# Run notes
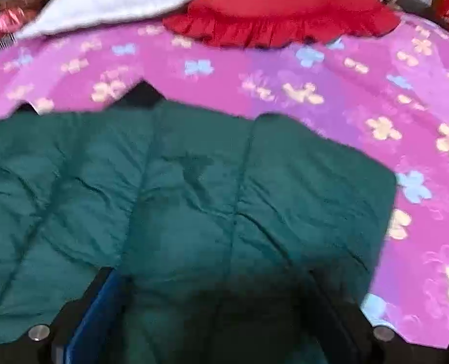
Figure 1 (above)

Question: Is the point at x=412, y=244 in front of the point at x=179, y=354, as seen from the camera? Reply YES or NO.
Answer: NO

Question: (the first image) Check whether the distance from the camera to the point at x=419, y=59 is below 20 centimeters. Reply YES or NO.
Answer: NO

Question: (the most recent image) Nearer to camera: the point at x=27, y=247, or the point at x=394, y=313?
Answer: The point at x=27, y=247

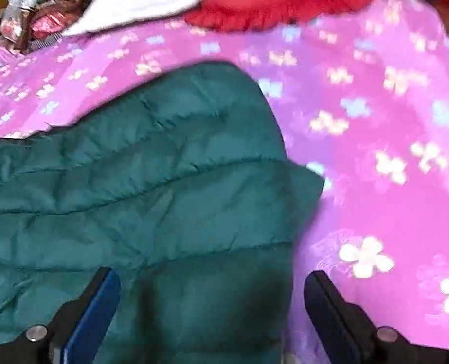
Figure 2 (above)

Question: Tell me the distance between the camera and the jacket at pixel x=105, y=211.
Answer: Roughly 17.2 centimeters

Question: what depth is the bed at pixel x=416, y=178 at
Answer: Roughly 25.5 centimeters

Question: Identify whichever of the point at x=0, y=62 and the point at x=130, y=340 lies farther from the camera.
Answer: The point at x=0, y=62

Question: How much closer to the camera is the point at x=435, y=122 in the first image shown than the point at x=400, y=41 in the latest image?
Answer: 16.4 centimeters

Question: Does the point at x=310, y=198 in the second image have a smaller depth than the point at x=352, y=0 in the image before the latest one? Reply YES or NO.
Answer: YES

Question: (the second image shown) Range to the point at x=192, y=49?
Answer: Roughly 47.8 centimeters

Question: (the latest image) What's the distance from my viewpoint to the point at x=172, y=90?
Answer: Roughly 20.0 centimeters

